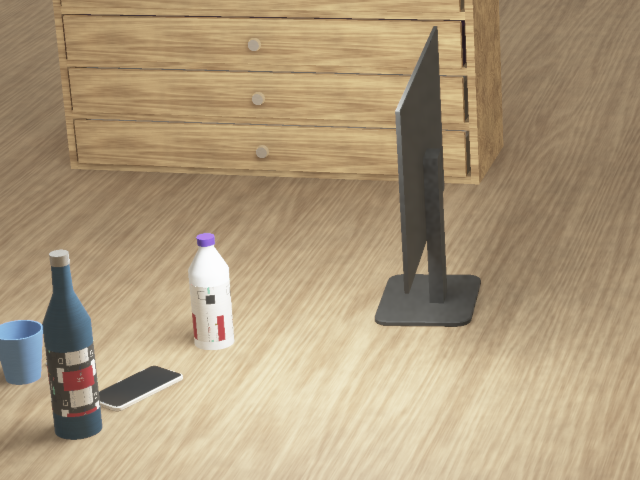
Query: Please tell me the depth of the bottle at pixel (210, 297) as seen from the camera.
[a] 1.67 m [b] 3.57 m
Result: [b]
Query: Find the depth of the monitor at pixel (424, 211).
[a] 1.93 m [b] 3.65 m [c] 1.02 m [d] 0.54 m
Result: [b]
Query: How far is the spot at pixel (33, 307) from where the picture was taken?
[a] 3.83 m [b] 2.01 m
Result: [a]
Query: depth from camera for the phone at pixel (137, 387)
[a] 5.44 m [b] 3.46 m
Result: [b]
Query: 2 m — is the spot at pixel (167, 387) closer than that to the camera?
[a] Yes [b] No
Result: [b]
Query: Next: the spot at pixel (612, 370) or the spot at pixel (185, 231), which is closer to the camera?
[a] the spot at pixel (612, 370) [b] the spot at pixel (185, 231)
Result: [a]
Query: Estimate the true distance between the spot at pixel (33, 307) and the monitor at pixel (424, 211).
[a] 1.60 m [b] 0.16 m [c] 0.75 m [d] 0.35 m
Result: [c]
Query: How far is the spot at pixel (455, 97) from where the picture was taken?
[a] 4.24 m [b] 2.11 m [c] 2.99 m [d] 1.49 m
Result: [a]
